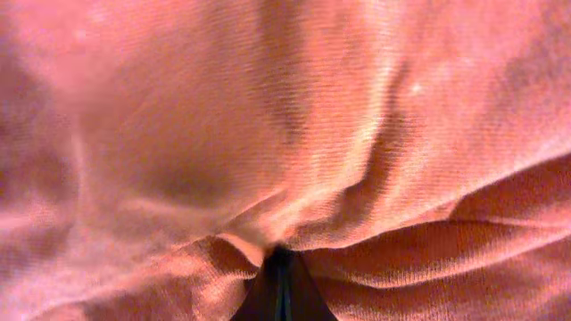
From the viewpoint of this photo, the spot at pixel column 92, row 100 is 85 mm away.
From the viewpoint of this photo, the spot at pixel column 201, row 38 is 77 mm away.
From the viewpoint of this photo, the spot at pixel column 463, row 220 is 99 mm away.
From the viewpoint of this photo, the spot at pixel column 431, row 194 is 87 mm away.
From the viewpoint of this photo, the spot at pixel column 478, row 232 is 97 mm away.
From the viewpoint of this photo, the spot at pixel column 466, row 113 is 82 mm away.
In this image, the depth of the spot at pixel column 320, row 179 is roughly 85 mm.
